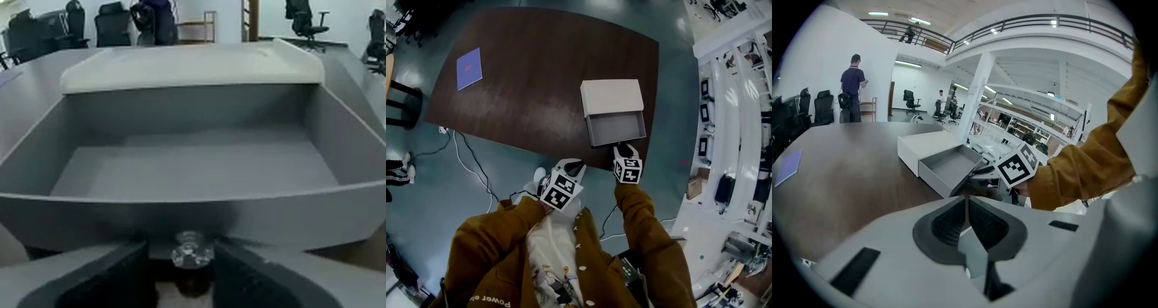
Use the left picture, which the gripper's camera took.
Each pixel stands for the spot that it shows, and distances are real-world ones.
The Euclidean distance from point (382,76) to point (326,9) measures 1.79 m.
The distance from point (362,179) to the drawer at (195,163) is 0.13 m.
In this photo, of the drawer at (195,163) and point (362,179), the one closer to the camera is point (362,179).
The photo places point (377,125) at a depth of 0.24 m.
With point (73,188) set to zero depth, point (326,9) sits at 3.60 m.
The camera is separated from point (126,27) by 2.63 m.
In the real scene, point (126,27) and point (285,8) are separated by 3.43 m, point to point.
